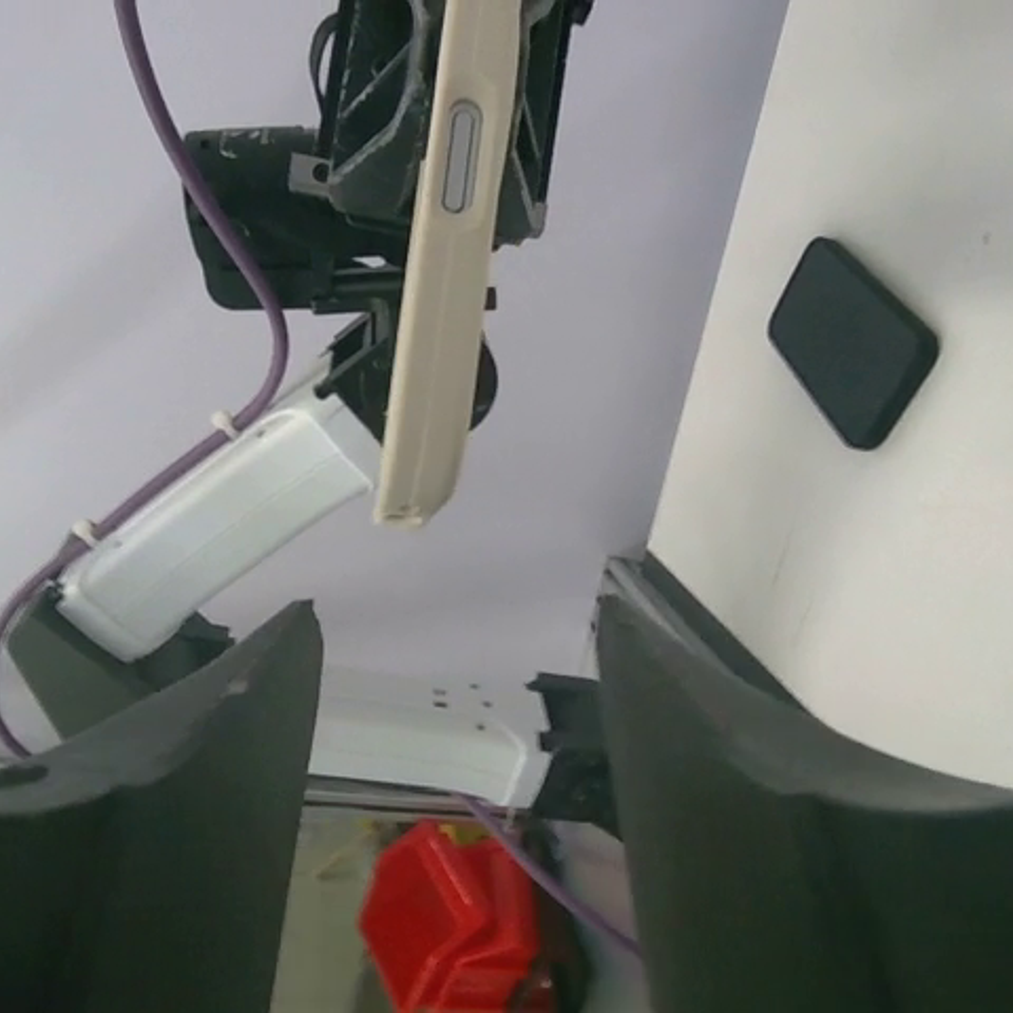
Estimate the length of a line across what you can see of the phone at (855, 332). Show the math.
True span ≈ 7.5 cm
Edges: (804, 386), (891, 294)
Span in pixels = √((891 - 804)² + (386 - 294)²) = 127 px
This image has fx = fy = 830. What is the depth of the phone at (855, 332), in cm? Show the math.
Distance = focal length × true span / span in pixels = 830 × 7.5 / 127 = 49.0 cm
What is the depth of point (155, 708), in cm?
9.5
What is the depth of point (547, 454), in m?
0.792
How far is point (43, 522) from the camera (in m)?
0.740
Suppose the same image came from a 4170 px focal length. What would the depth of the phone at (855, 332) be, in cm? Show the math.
Distance = focal length × true span / span in pixels = 4170 × 7.5 / 127 = 246.3 cm
